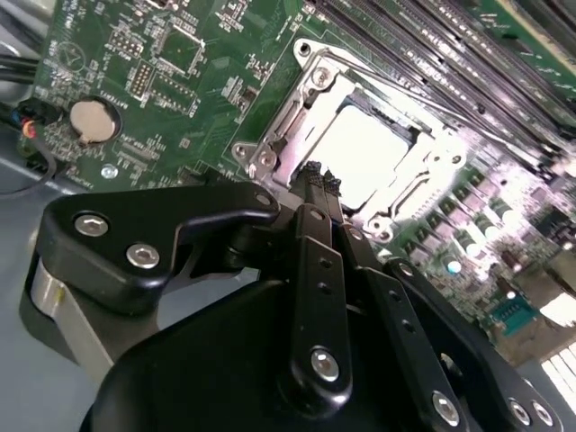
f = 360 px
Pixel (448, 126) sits 6.8 in from the camera.
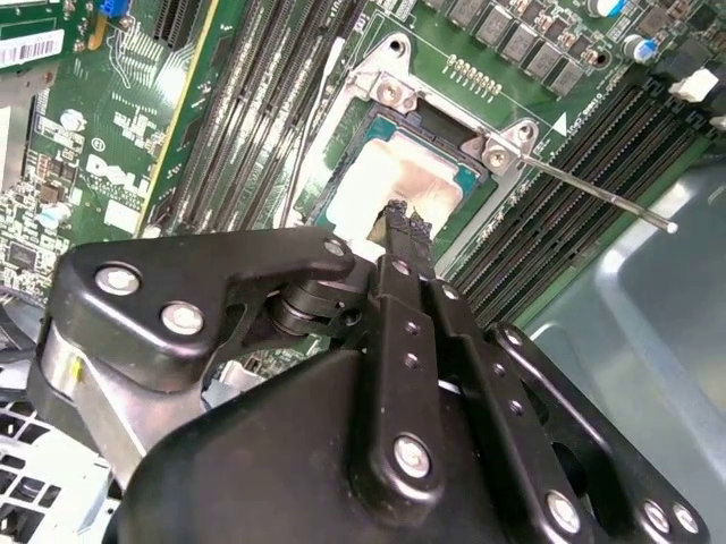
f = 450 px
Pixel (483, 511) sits 2.7 in from the camera.
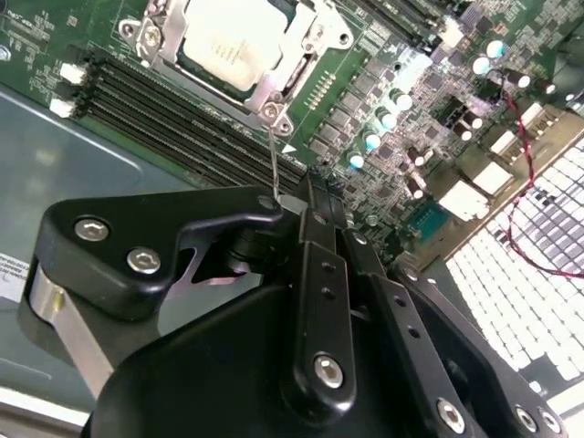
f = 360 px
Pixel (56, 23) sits 7.1 in from the camera.
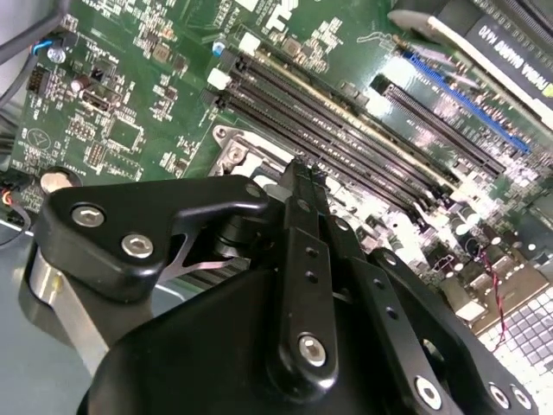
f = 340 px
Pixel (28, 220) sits 8.0 in from the camera.
